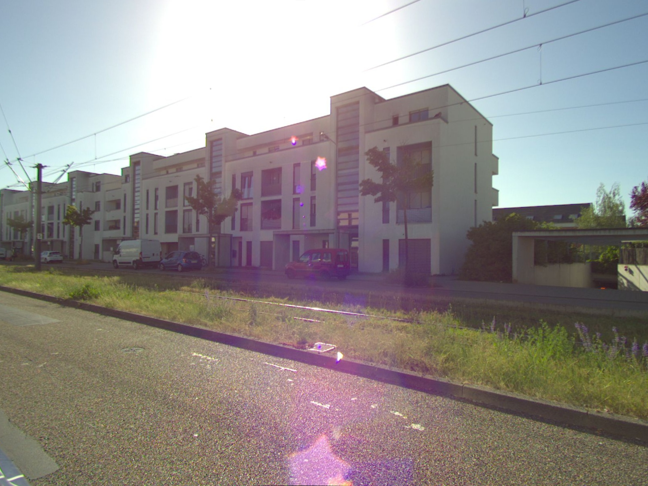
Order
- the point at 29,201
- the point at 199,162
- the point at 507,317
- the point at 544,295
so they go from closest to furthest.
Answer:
the point at 507,317, the point at 544,295, the point at 199,162, the point at 29,201

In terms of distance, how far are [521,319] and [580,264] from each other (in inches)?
1105

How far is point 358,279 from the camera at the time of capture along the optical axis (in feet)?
77.3

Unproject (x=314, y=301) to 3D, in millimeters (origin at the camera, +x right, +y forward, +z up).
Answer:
(-265, 11684, -1647)

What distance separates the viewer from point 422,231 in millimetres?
26545

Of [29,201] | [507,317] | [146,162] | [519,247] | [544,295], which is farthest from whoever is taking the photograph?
[29,201]

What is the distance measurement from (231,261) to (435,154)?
753 inches

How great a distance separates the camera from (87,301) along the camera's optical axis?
32.6ft

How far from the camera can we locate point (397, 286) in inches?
752

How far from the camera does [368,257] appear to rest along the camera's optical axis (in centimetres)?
2884

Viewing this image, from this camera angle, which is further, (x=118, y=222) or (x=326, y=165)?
(x=118, y=222)

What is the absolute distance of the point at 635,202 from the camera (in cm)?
2971

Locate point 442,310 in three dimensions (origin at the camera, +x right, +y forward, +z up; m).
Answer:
(2.91, 10.15, -1.61)

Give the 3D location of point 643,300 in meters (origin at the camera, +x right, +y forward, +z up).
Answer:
(11.18, 14.76, -1.95)

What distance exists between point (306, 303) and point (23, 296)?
9048mm

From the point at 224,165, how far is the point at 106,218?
95.2 feet

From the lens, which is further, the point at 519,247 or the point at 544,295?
the point at 519,247

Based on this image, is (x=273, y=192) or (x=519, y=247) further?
(x=273, y=192)

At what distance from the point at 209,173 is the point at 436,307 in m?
33.6

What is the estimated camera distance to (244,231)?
37.1m

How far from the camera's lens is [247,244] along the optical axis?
36.7 m

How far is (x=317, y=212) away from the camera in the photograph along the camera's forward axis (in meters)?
31.7

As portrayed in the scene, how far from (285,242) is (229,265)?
712cm
